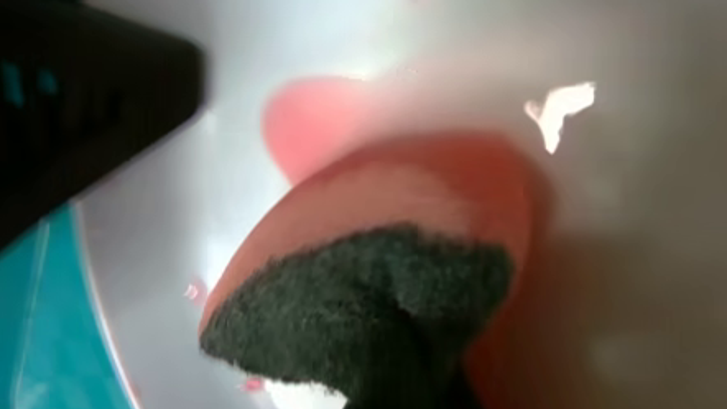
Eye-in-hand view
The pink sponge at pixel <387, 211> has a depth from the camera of 8.2 cm.
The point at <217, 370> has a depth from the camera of 13.7 cm.
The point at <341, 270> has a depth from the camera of 7.9 cm.
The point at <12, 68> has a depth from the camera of 8.0 cm.
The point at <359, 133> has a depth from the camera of 9.5 cm.
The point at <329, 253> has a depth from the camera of 8.0 cm.
